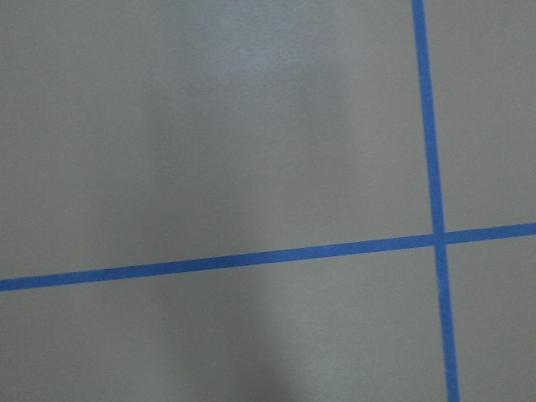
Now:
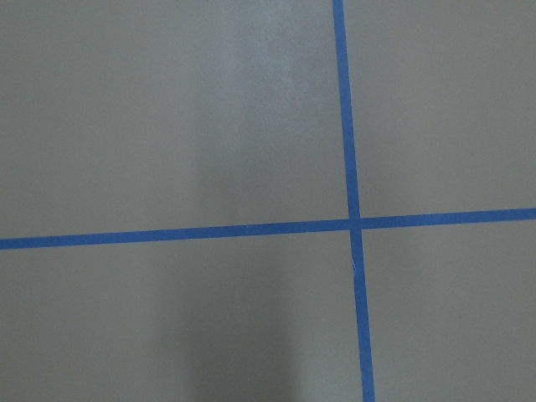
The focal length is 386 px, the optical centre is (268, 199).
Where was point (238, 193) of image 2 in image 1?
[310, 209]
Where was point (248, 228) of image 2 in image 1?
[323, 247]
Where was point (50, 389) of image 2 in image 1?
out of view
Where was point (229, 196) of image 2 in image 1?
[300, 213]
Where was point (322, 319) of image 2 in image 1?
[407, 340]
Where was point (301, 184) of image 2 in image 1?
[379, 198]
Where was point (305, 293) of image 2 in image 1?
[387, 314]
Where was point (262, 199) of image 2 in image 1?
[337, 216]
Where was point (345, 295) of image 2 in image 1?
[430, 314]
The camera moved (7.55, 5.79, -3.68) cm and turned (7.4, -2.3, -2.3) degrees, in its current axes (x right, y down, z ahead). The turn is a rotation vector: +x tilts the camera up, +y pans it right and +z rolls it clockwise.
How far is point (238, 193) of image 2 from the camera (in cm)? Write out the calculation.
In image 1: (310, 209)
Lens distortion: small
Corrected for the turn = (310, 209) rotated by (-7.4, 2.3, 2.3) degrees = (325, 262)
Shift in x = 325 - 238 = 87 px
Pixels from centre = 325 - 268 = 57 px
Depth = (focal length * move right - pixels from centre * move ahead) / shift = (386 * 7.55 - 57 * (-3.68)) / 87 = (2914.3 - (-209.76)) / 87 = 3124.06 / 87 = 35.9 cm
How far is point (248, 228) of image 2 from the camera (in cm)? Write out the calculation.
In image 1: (323, 247)
Lens distortion: small
Corrected for the turn = (323, 247) rotated by (-7.4, 2.3, 2.3) degrees = (337, 302)
Shift in x = 337 - 248 = 89 px
Pixels from centre = 337 - 268 = 69 px
Depth = (focal length * move right - pixels from centre * move ahead) / shift = (386 * 7.55 - 69 * (-3.68)) / 89 = (2914.3 - (-253.92)) / 89 = 3168.22 / 89 = 35.6 cm
